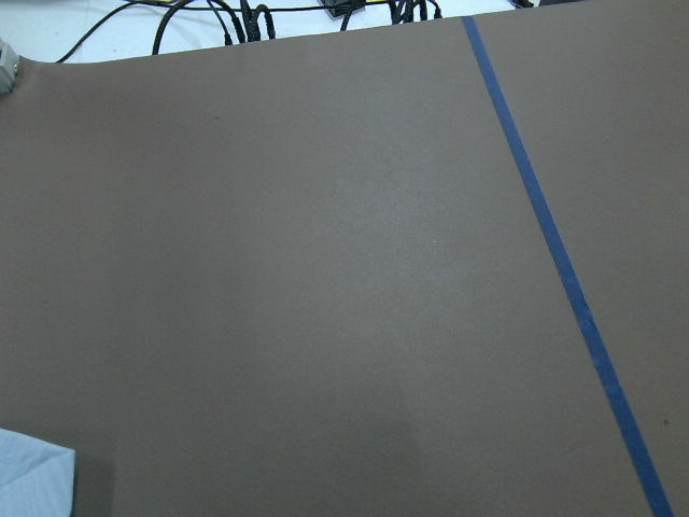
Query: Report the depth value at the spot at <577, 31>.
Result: Roughly 0.416 m.
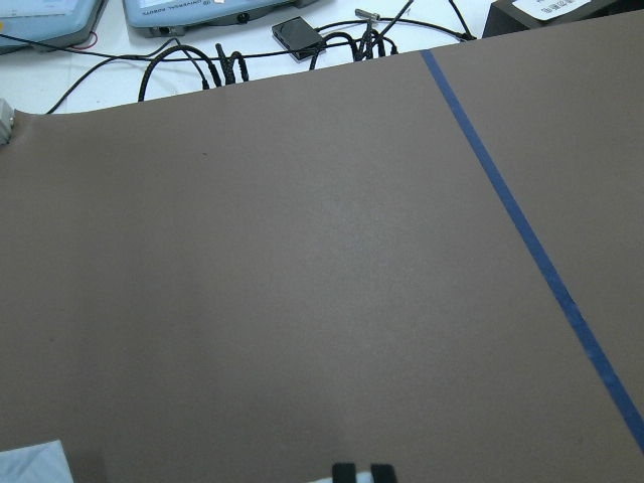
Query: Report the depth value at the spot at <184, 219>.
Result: Roughly 0.344 m.
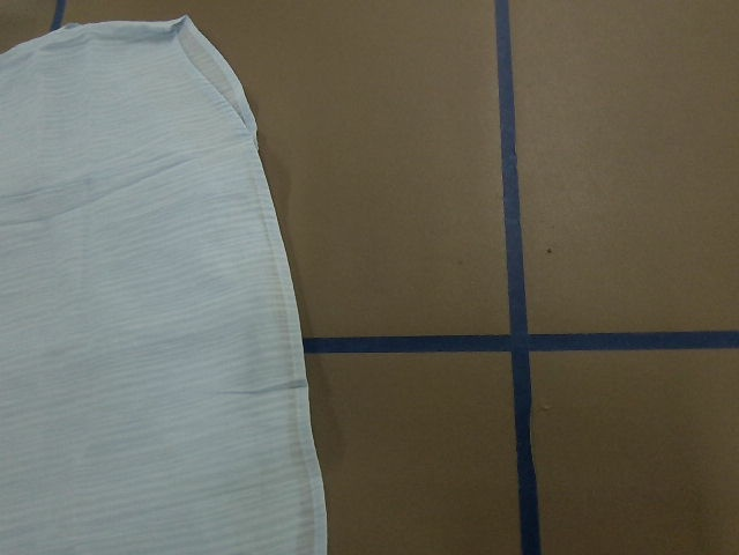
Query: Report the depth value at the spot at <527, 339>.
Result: Roughly 0.315 m.
